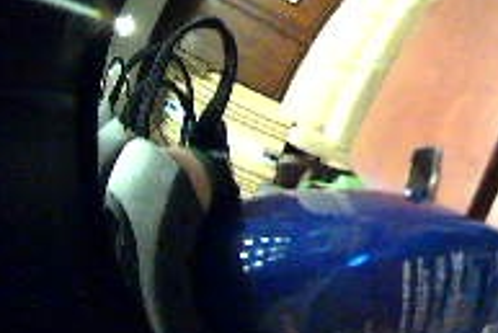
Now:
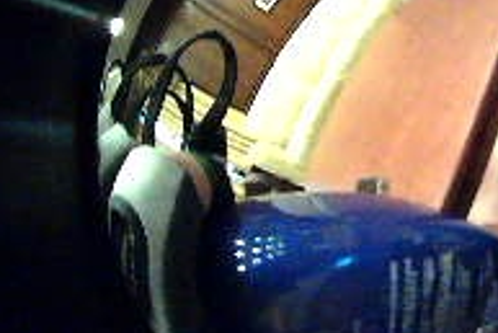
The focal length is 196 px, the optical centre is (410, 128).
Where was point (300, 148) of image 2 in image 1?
[339, 131]
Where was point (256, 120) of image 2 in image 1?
[291, 106]
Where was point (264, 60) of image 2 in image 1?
[294, 50]
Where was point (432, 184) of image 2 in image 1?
[479, 150]
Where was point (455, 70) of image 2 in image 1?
[494, 64]
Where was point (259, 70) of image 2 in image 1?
[289, 60]
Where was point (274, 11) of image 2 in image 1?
[302, 3]
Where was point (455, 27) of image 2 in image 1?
[492, 26]
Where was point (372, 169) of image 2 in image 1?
[424, 143]
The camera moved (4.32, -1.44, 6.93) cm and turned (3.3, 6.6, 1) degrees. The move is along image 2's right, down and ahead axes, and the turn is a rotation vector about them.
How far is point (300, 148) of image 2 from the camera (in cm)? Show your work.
Match in image 1: (339, 131)
Lens distortion: too large to triangulate
Estimated depth ~ 91.2 cm
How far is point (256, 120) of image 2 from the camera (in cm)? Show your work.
Match in image 1: (291, 106)
Lens distortion: too large to triangulate
Estimated depth ~ 103.1 cm
